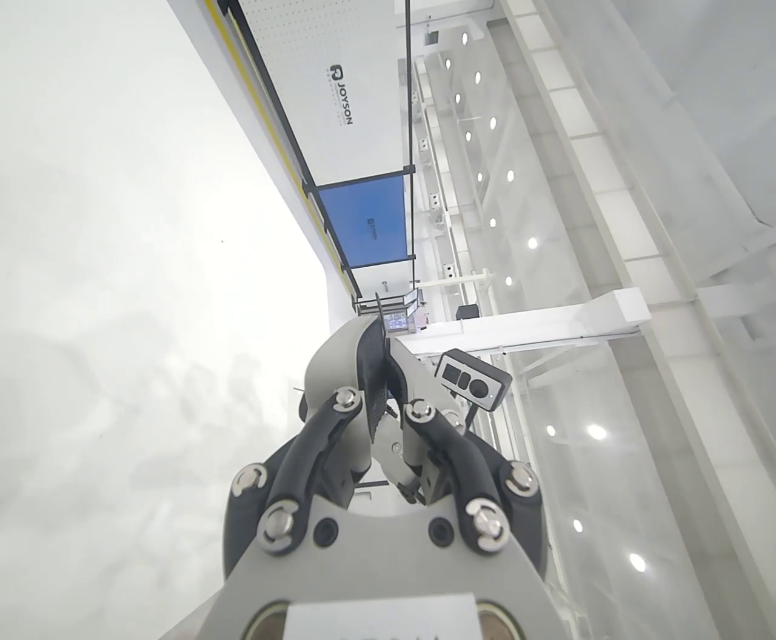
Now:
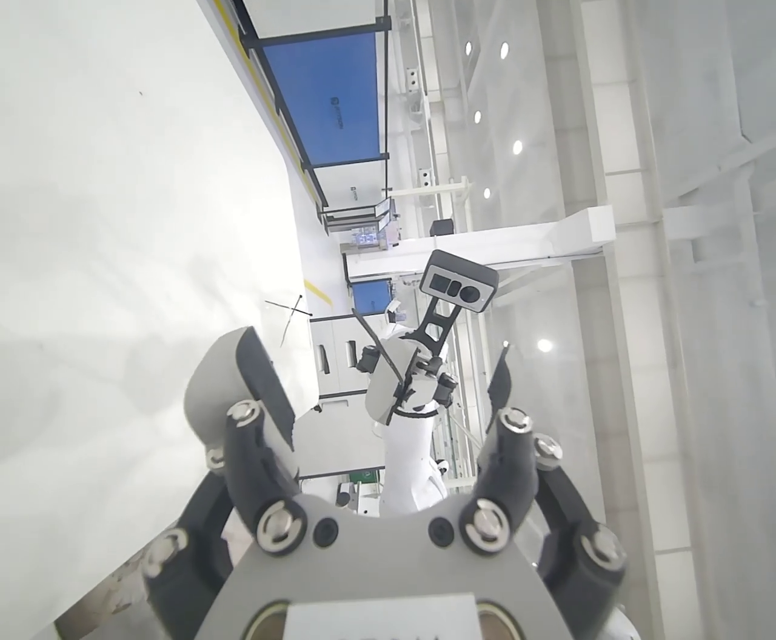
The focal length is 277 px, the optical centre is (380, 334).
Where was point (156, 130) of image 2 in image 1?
[225, 261]
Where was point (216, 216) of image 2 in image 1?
[261, 319]
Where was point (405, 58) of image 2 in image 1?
[428, 187]
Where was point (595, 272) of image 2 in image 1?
[637, 352]
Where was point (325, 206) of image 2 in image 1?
[359, 297]
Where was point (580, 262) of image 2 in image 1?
[617, 341]
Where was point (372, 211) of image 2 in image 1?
[401, 300]
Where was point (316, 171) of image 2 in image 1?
[353, 271]
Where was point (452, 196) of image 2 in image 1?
[475, 285]
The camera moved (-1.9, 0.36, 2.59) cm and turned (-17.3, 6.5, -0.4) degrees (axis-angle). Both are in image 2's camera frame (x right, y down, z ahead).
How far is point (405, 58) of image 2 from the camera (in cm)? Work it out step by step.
Same point in image 1: (428, 187)
Lens distortion: small
Without the rotation = (428, 187) rotated by (17.3, -6.5, 0.4) degrees = (405, 59)
Parallax in y = 59 - 58 = 1 px, too small to triangulate
Depth ≈ 432.8 cm
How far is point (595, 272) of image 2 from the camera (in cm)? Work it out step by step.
Same point in image 1: (637, 352)
Lens distortion: small
Without the rotation = (637, 352) rotated by (17.3, -6.5, 0.4) degrees = (589, 271)
Parallax in x = 589 - 595 = -6 px, too small to triangulate
Depth ≈ 298.0 cm
